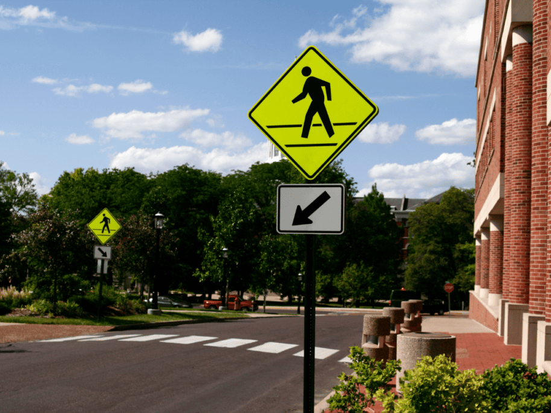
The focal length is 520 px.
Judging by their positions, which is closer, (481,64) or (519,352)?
(519,352)

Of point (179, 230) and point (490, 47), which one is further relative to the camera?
point (179, 230)

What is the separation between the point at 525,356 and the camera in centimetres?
1021

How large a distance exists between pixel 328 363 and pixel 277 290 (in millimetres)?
36881

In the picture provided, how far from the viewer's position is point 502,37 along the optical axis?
54.6 feet

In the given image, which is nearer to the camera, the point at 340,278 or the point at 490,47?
the point at 490,47

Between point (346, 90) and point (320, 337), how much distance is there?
1601 centimetres

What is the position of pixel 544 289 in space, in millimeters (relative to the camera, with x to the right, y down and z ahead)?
(5388, 1671, 10406)

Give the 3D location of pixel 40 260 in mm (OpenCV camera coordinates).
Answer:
(-9358, 2165, 20470)

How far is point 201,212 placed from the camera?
173 ft

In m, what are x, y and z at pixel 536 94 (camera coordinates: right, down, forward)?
(5.39, -2.32, 10.73)

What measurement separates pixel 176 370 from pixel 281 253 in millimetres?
34906

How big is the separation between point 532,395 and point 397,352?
273cm

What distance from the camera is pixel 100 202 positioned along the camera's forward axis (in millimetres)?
57184

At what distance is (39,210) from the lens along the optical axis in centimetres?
2175

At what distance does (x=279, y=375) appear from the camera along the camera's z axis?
35.6 feet

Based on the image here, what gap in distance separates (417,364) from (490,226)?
20.3m

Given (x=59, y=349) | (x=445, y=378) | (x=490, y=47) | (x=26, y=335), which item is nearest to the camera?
(x=445, y=378)

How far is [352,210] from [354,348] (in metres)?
55.5

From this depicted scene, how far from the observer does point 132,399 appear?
8235 mm

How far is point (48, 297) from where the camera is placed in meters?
21.5

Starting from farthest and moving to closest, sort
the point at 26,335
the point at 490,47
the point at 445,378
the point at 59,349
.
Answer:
the point at 490,47 → the point at 26,335 → the point at 59,349 → the point at 445,378

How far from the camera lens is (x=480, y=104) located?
112 feet
